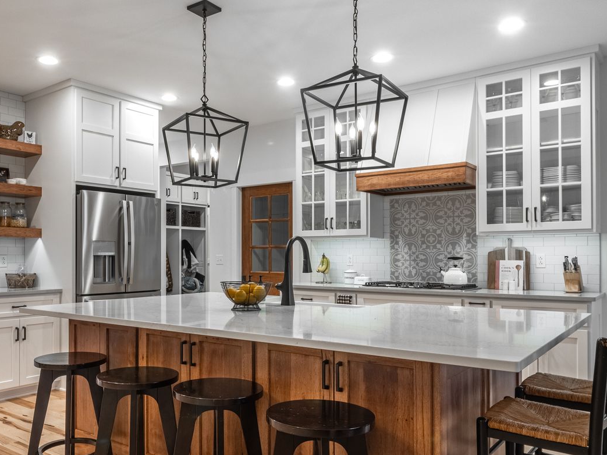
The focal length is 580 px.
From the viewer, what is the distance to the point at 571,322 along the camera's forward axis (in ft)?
8.53

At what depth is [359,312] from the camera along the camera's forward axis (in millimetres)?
2937

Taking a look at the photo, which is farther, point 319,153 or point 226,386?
point 319,153

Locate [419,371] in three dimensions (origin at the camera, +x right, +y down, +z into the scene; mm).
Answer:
(389, 494, 1991)

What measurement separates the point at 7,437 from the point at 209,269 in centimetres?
352

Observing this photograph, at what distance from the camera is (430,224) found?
5496 millimetres

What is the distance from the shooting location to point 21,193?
4742 millimetres

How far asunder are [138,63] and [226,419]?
3057mm

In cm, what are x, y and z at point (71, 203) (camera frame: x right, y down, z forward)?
(-196, -20, 467)

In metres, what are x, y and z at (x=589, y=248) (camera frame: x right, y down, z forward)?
(2.18, 0.18, 4.73)

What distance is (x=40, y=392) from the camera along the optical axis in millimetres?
2642

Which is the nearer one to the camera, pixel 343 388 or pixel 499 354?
pixel 499 354

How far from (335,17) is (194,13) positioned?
90 cm

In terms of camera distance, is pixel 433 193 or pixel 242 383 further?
pixel 433 193

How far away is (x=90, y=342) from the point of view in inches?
122

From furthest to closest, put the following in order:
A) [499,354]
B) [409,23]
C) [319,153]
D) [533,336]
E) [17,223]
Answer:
[319,153]
[17,223]
[409,23]
[533,336]
[499,354]

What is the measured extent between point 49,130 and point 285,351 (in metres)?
3.67

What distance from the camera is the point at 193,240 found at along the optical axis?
21.8ft

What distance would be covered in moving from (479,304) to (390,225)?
1.41 meters

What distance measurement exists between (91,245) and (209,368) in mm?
2608

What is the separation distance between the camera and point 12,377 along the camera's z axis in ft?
14.2

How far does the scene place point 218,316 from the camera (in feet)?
8.57

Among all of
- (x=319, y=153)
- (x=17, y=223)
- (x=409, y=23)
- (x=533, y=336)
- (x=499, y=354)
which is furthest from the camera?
(x=319, y=153)
